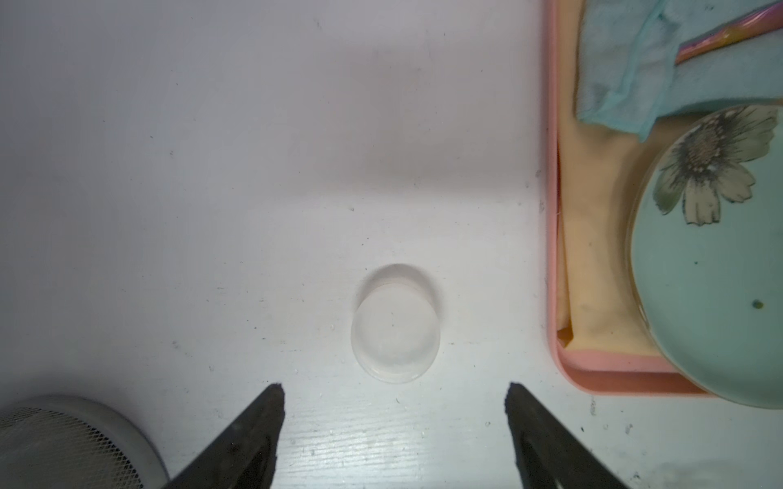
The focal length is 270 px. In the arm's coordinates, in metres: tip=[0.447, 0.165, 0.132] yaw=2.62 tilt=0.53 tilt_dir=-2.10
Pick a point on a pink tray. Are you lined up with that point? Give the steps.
Pink tray: at (594, 371)
Spot straight below the gripper: (393, 321)
Offset right in the picture ≈ 0.155 m
Offset up in the picture ≈ -0.033 m
Picture right, in the arm's axes = (cos(yaw), sin(yaw)) = (cos(2.62), sin(2.62)) = (-0.867, 0.498)
Picture up, in the arm's axes = (-sin(yaw), cos(yaw)) = (-0.498, -0.867)
Move = offset right · picture right + offset up · picture up = 0.155 · (-0.867, 0.498) + (-0.033) · (-0.498, -0.867) = (-0.118, 0.106) m
Goal = tip + move = (0.447, 0.165) + (-0.118, 0.106) = (0.329, 0.271) m
Length of the move = √((-0.118)² + 0.106²) = 0.159 m
Lined up (within 0.02 m)? 0.159 ≥ 0.02, so no
